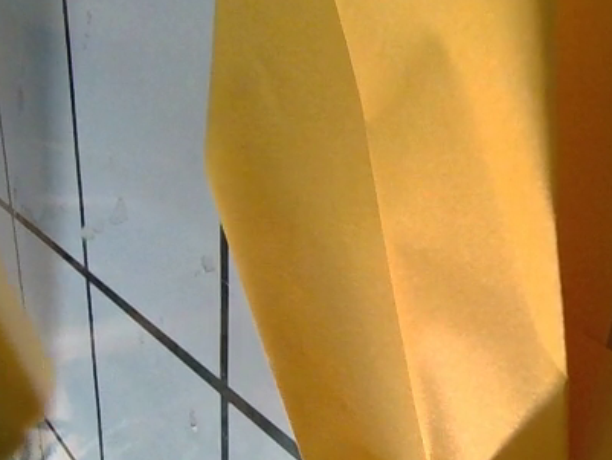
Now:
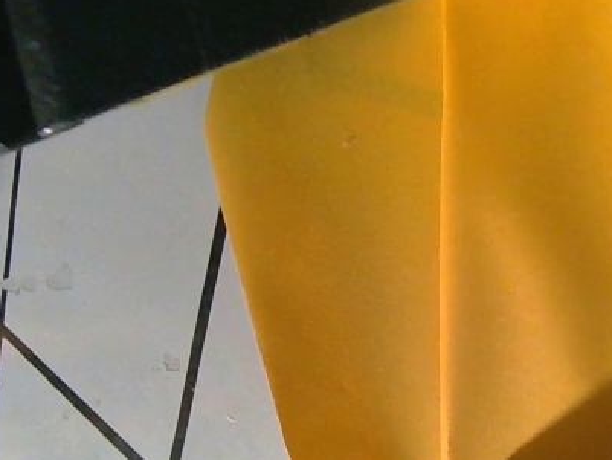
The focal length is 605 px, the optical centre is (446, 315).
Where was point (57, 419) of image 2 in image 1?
[137, 346]
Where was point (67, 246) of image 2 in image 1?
[119, 179]
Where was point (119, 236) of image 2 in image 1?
[153, 153]
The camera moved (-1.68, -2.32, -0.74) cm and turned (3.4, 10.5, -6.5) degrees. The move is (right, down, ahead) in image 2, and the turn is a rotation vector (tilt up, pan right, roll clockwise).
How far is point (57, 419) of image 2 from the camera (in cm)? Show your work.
In image 1: (137, 346)
Lens distortion: small
Corrected for the turn = (137, 346) rotated by (-3.4, -10.5, 6.5) degrees = (-24, 342)
Parallax in x = -24 - 57 = -81 px
Pixels from centre = -24 - 446 = -470 px
Depth = (focal length * move right - pixels from centre * move ahead) / parallax = (605 * (-1.68) - (-470) * (-0.74)) / (-81) = (-1016.4 - 347.8) / (-81) = -1364.2 / (-81) = 16.8 cm
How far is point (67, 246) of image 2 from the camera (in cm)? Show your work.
In image 1: (119, 179)
Lens distortion: small
Corrected for the turn = (119, 179) rotated by (-3.4, -10.5, 6.5) degrees = (-17, 155)
Parallax in y = 155 - 246 = -91 px
Pixels from centre = 155 - 315 = -160 px
Depth = (focal length * move down - pixels from centre * move ahead) / parallax = (605 * (-2.32) - (-160) * (-0.74)) / (-91) = (-1403.6 - 118.4) / (-91) = -1522 / (-91) = 16.7 cm
